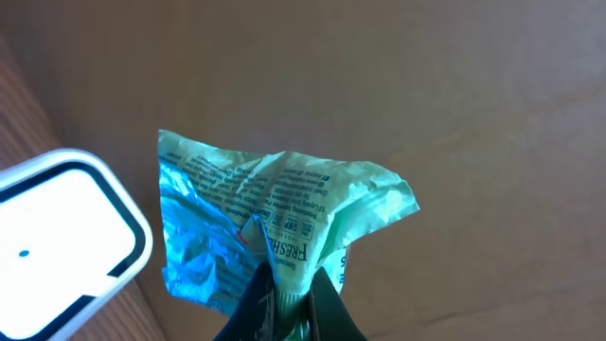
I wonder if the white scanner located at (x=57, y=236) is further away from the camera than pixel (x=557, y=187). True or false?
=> false
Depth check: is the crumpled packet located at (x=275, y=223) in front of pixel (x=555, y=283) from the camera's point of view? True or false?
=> true
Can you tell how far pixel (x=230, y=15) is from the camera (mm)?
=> about 234 millimetres
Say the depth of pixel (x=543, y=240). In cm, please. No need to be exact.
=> about 22 centimetres
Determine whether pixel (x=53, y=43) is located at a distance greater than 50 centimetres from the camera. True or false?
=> false
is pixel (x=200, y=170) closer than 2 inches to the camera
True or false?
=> false
